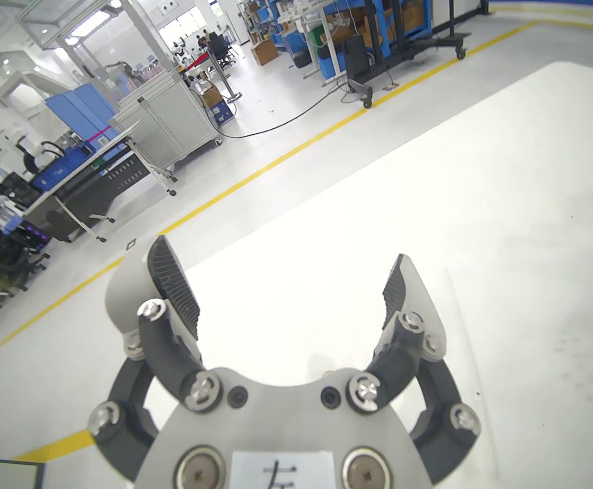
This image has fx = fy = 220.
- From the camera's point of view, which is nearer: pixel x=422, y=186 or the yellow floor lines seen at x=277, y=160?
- Pixel x=422, y=186
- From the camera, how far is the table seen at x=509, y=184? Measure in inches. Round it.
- Around 11 in
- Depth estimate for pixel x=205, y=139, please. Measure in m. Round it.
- Around 2.69 m
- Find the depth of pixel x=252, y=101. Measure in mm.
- Around 3353 mm
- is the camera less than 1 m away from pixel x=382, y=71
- No
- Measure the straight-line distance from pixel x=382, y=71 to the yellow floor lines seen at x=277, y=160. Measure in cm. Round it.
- Around 127 cm
